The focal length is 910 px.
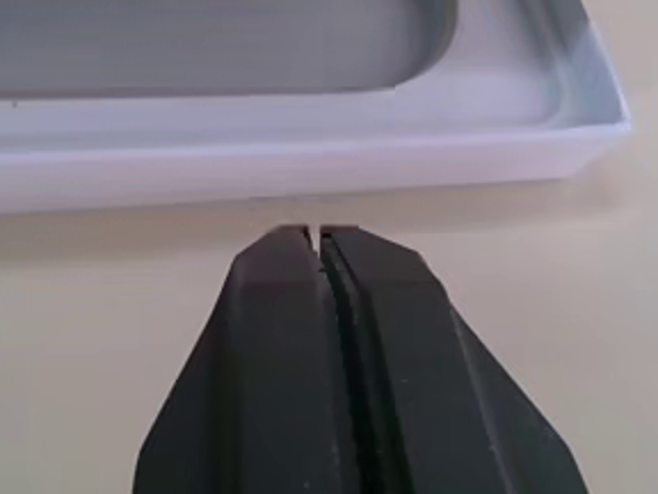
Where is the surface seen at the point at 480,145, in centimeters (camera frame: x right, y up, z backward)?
(3.1, 2.2, -19.2)

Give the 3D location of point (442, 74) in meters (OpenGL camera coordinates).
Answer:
(0.026, 0.040, -0.207)

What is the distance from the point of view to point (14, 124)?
0.517 feet

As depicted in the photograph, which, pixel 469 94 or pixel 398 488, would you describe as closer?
pixel 398 488

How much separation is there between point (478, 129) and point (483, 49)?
0.023 meters

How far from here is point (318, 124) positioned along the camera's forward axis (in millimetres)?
187

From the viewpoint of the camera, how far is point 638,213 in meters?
0.218

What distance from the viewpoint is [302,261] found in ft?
0.276

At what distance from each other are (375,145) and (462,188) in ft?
0.094

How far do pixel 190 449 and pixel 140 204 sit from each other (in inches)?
4.17

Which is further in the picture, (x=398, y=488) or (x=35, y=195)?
(x=35, y=195)

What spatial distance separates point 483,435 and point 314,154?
11.4 centimetres

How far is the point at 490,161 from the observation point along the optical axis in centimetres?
19.8

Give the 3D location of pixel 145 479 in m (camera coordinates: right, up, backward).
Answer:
(-0.013, -0.017, -0.065)

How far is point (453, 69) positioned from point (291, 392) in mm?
154

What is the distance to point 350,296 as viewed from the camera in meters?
0.078

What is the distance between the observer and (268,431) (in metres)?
0.065

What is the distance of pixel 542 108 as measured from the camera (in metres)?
0.216

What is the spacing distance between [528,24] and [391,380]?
17.5 centimetres

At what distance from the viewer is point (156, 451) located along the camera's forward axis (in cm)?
6.7
